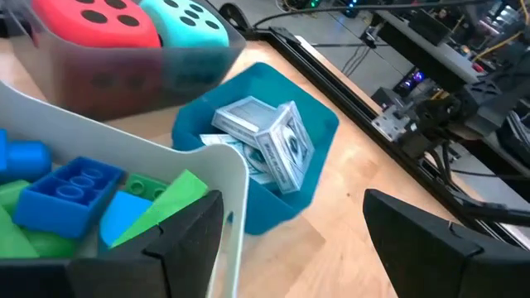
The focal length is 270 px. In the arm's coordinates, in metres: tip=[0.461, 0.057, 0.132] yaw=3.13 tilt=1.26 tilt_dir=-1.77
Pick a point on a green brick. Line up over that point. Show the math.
Green brick: pixel (144, 186)
Where the gripper would land: (236, 252)
Error right in the image ≈ -0.056 m
Error up in the image ≈ 0.055 m
Image right, in the arm's axes = (cos(yaw), sin(yaw)) = (cos(3.13), sin(3.13)) = (-1.000, 0.012)
Image up, in the arm's axes = (-sin(yaw), cos(yaw)) = (-0.012, -1.000)
Move = error right × image right + error up × image up = -0.056 × (-1.000, 0.012) + 0.055 × (-0.012, -1.000) = (0.055, -0.056) m
New position = tip + move = (0.461, 0.057) + (0.055, -0.056) = (0.516, 0.001) m
Length of the move = √(0.055² + (-0.056)²) = 0.078 m
Lined up before moving (within 0.02 m)? 0.078 ≥ 0.02, so no
